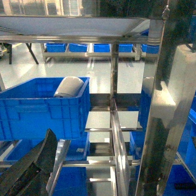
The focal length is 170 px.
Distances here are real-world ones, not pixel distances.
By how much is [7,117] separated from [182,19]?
2.044 ft

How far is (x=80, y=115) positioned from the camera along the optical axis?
62.0 centimetres

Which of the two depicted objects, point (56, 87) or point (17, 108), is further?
point (56, 87)

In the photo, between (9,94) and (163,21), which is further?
(9,94)

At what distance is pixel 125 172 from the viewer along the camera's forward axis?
18.28 inches

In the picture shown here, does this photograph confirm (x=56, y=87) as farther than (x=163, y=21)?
Yes

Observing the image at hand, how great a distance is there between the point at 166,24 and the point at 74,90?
2.436 feet

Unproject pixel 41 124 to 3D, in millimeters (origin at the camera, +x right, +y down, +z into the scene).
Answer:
(-199, 93, 600)

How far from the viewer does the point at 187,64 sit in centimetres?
12.3

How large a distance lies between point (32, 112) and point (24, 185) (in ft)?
1.79

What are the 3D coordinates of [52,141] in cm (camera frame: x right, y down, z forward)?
(-2.5, 2.4, 9.2)

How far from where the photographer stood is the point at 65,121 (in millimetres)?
596

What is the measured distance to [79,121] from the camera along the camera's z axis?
0.61 meters

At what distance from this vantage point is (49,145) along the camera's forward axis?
0.09m

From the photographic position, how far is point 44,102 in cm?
56.9

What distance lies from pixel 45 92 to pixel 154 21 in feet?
3.11

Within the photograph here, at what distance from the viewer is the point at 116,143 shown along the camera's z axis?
60.8 cm
